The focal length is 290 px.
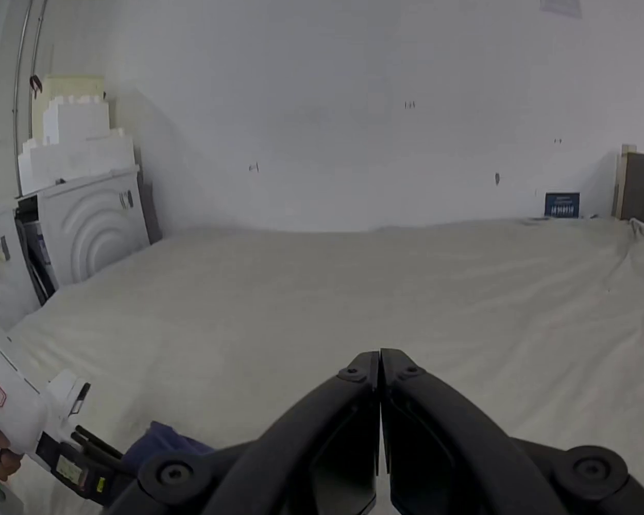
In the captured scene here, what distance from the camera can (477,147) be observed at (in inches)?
36.70

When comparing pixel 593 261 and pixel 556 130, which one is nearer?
pixel 593 261

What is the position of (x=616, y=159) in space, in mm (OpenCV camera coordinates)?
(1247, -396, 756)

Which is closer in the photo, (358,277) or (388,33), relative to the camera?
(358,277)

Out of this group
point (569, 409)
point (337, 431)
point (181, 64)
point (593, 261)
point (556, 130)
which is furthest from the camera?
point (181, 64)

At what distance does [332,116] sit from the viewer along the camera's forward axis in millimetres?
1026

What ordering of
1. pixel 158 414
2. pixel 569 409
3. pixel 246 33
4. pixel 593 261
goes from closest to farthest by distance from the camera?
1. pixel 569 409
2. pixel 158 414
3. pixel 593 261
4. pixel 246 33

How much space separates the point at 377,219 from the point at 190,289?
0.729 meters

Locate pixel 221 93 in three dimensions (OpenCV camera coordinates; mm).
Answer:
(-462, -677, 1097)

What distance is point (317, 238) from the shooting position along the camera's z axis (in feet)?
3.436

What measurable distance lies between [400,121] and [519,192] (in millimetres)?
555

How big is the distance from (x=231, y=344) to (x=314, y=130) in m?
0.854

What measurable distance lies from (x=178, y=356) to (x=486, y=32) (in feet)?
4.436

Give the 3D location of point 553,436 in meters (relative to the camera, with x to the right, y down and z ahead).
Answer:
(0.260, 0.232, 0.236)

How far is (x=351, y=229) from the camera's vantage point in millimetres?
1176

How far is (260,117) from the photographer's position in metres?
1.098

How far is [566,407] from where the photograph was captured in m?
0.262

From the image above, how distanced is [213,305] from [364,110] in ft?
2.743

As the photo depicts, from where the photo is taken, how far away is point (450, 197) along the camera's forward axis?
1031 mm

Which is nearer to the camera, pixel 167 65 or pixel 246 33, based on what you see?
pixel 246 33

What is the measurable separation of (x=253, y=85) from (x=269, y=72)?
0.084 metres

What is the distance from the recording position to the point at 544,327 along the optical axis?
0.406 m

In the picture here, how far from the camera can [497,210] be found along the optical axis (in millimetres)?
999
